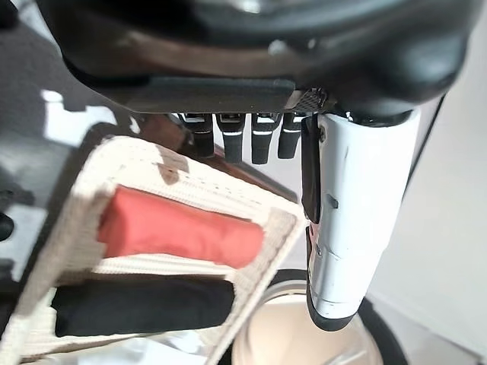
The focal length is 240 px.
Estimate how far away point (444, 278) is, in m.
1.50
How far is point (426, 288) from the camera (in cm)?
154.6
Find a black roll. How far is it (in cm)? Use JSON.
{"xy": [144, 304], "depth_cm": 30.0}
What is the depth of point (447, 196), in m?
1.47
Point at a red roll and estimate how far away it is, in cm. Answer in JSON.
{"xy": [179, 227], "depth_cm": 29.3}
